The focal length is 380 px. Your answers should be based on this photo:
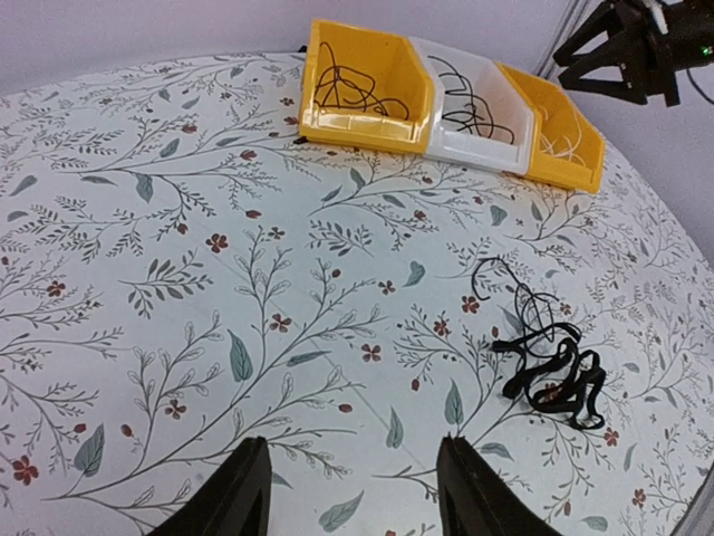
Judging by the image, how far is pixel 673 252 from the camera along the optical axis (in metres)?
0.429

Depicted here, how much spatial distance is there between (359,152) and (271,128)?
0.092 m

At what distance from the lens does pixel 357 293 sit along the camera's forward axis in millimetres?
270

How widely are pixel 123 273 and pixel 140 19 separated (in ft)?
1.240

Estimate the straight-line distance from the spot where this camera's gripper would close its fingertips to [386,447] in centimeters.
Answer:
13.1

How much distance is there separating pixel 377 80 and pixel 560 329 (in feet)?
1.137

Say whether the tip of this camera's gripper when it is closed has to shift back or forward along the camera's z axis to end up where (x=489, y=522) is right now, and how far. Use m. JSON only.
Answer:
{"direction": "back", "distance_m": 0.034}

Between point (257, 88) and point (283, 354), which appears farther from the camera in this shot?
point (257, 88)

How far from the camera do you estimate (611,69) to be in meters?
0.585

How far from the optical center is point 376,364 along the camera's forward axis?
0.240m

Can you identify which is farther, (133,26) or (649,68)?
(133,26)

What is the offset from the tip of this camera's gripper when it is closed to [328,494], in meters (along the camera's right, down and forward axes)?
(-0.014, 0.077, 0.092)

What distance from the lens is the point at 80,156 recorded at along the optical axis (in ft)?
0.939

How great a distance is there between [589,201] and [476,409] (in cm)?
35.0

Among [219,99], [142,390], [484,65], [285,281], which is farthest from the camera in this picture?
[484,65]

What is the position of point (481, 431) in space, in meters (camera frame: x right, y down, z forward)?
(0.085, 0.112, 0.226)

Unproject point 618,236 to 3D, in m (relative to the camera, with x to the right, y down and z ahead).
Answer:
(0.339, -0.034, 0.405)

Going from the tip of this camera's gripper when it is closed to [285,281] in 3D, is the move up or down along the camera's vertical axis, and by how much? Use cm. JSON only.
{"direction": "up", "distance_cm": 3.8}

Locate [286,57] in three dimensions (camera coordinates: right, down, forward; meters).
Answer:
(-0.093, -0.282, 0.468)

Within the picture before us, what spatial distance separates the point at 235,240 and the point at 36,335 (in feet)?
0.535

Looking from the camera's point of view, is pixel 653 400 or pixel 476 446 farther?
pixel 653 400

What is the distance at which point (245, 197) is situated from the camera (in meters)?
0.300

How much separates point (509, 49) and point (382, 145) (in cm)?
54.8

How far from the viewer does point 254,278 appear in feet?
0.844

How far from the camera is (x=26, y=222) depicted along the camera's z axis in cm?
23.3

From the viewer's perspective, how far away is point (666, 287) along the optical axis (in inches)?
14.71

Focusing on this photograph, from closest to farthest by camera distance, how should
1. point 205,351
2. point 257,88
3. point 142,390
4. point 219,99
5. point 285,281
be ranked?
point 142,390
point 205,351
point 285,281
point 219,99
point 257,88
